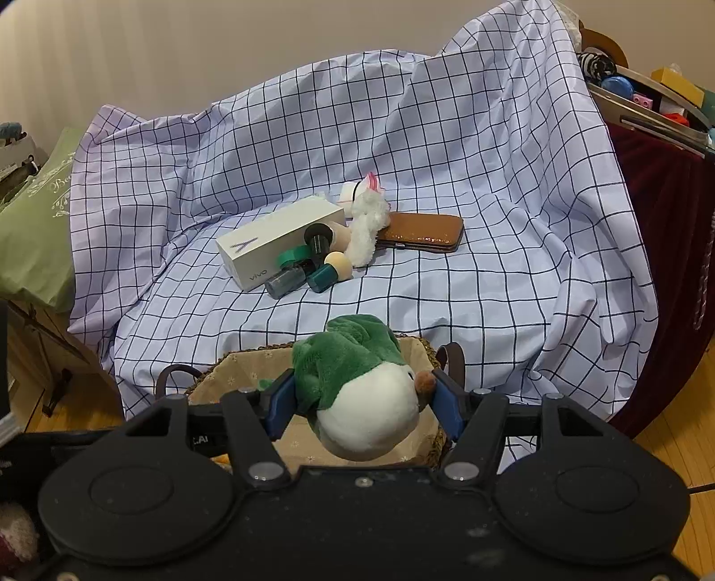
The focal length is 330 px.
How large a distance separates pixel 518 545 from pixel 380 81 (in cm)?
66.5

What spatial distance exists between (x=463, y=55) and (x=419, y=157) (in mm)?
216

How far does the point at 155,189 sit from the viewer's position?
548mm

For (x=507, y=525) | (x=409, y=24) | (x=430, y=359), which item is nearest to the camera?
(x=507, y=525)

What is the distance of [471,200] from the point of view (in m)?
0.53

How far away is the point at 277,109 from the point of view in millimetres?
557

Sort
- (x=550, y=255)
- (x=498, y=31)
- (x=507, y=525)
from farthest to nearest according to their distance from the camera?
(x=498, y=31) → (x=550, y=255) → (x=507, y=525)

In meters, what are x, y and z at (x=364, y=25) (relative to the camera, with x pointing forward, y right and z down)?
(0.504, -0.004, -0.532)

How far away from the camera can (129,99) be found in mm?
548

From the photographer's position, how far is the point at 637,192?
26.1cm

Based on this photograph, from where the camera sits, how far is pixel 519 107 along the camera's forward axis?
1.569ft

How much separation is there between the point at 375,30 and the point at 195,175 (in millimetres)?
485

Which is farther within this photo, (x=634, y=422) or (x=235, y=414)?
(x=634, y=422)

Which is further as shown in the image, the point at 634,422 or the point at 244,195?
the point at 244,195

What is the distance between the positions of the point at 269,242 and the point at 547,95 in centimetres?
45.8

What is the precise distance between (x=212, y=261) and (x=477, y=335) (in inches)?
17.06

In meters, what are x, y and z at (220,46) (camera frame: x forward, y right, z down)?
(0.513, -0.309, -0.524)

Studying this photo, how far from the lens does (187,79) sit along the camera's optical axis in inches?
21.55

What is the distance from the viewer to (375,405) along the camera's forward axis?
0.370 ft

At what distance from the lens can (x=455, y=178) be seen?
579 mm

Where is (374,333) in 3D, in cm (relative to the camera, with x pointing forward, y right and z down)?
(14.1, 0.3, 1.6)

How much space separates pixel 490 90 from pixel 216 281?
1.869ft

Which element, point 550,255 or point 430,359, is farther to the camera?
point 550,255
